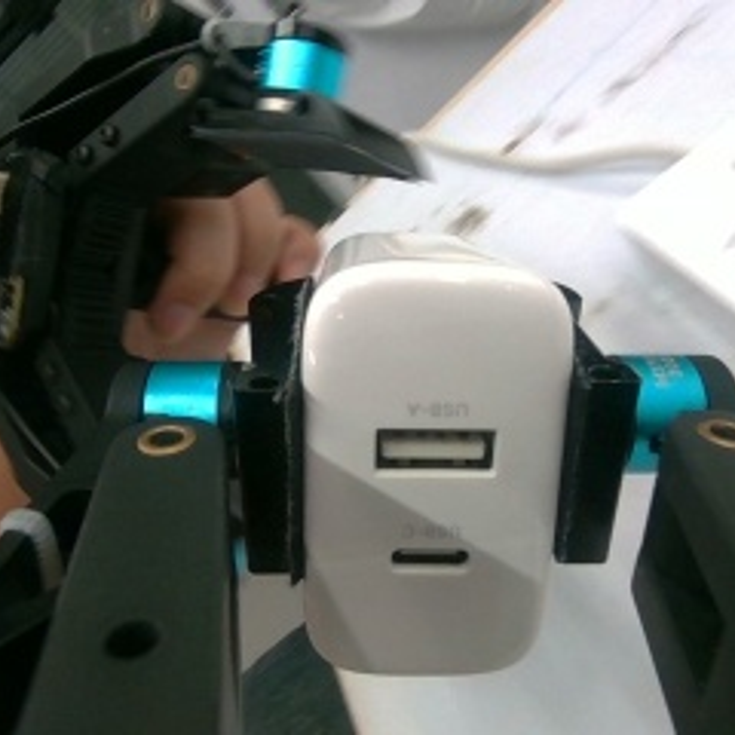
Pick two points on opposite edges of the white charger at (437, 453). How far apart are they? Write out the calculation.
Physical size ≈ 3.3 cm
Opposite edges: (304, 453), (561, 453)
Apparent size = 561 - 304 = 257 px
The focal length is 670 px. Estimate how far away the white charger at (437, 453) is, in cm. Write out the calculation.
Distance = focal length * physical size / apparent size = 670 * 3.3 / 257 = 8.6 cm
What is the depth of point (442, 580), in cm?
8.9
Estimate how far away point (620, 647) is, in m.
0.171
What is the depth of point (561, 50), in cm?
45.7
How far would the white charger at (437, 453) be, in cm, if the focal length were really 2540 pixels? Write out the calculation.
Distance = focal length * physical size / apparent size = 2540 * 3.3 / 257 = 32.6 cm
